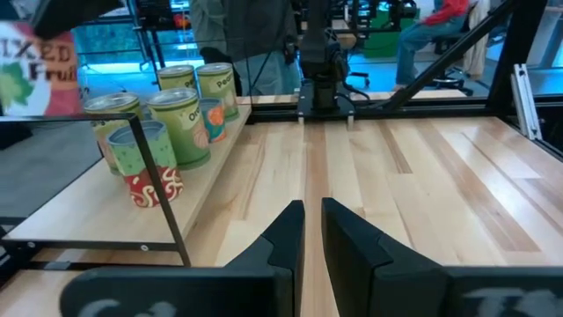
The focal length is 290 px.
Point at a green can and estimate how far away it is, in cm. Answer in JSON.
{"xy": [172, 105], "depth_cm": 35.8}
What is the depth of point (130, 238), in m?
0.294
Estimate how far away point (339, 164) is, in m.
0.480
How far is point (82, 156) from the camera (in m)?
2.281
